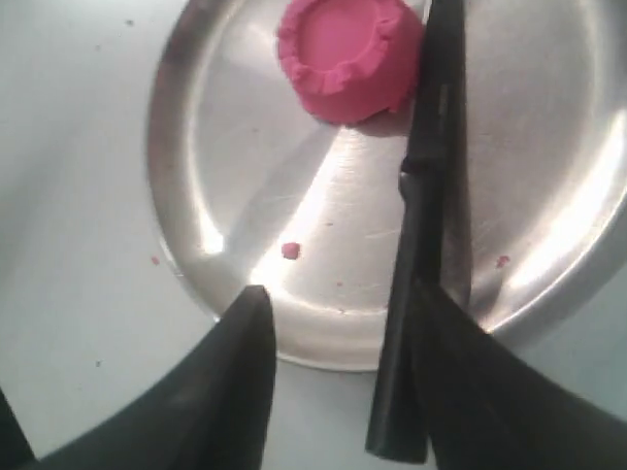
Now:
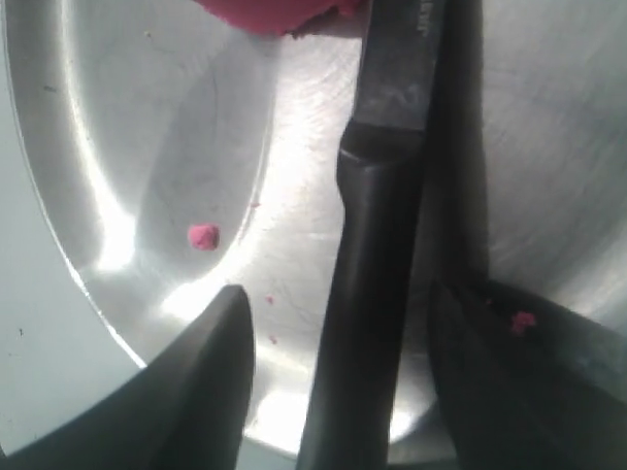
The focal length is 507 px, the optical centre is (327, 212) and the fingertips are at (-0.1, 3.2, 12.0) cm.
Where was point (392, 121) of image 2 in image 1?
[429, 154]
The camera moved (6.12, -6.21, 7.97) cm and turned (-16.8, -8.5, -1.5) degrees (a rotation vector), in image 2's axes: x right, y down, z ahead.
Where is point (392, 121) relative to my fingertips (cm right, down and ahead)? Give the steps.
Same point in image 1: (429, 154)
Lens distortion: small
Corrected for the turn = (429, 154) rotated by (16.8, 8.5, 1.5) degrees = (527, -9)
Parallax in x = 527 - 392 = 135 px
Pixels from centre = 527 - 327 = 200 px
Depth = (focal length · move right - pixels from centre · move ahead) / parallax = (507 · 6.12 - 200 · 7.97) / 135 = (3102.84 - 1594) / 135 = 1508.84 / 135 = 11.2 cm
Right of the camera = (x - centre x) · depth / focal length = (392 - 327) · 11.2 / 507 = 1.4 cm
Down from the camera = (y - centre y) · depth / focal length = (121 - 212) · 11.2 / 507 = -2.0 cm
Offset = (right, down, depth) - fingertips = (1.4, -2.0, 11.2) - (-0.1, 3.2, 12.0) = (1.5, -5.2, -0.8) cm
Between the fingers? no
